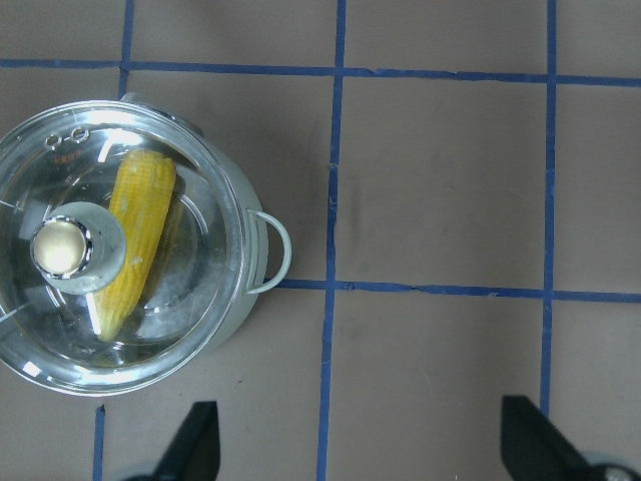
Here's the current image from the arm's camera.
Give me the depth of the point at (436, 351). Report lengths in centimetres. About 50.2 centimetres.
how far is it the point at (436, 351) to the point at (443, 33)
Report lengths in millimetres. About 351 millimetres.
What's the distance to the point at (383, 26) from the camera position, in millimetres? About 517 millimetres.
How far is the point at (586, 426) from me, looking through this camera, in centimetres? About 49.6 centimetres.
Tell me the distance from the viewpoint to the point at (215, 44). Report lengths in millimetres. About 520 millimetres.
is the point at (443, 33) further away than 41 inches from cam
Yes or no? No.
